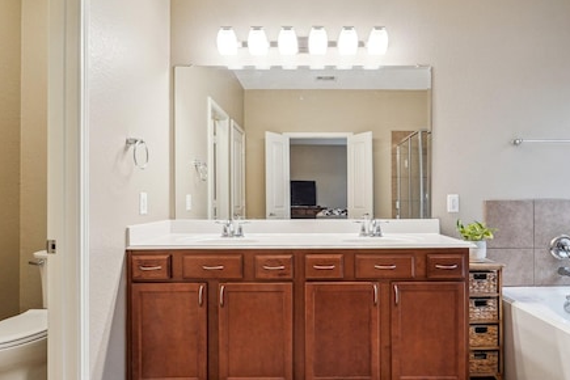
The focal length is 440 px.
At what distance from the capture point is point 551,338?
2045 millimetres

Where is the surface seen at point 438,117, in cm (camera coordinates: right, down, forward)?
(101, -47, 283)

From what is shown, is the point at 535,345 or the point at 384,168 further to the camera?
the point at 384,168

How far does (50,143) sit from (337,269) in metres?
1.43

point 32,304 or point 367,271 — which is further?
point 32,304

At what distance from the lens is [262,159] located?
2.90m

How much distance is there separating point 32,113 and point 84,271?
5.08 feet

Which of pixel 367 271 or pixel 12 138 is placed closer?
pixel 367 271

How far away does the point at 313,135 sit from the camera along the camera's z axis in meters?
2.87

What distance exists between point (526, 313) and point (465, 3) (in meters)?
1.97

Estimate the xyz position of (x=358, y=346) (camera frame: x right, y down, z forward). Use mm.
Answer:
(385, 817, 2249)

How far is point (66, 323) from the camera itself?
1845 millimetres

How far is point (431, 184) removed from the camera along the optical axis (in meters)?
2.82

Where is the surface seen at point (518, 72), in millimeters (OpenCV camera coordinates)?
(1530, -767, 2808)

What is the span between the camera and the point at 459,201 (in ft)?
9.22

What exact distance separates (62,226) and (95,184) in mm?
231

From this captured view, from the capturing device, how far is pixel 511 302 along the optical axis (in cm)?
241

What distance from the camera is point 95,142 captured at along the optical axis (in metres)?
1.99

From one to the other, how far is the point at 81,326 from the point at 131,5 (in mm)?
1612

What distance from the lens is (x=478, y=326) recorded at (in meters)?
2.47

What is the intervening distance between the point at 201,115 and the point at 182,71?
313 millimetres
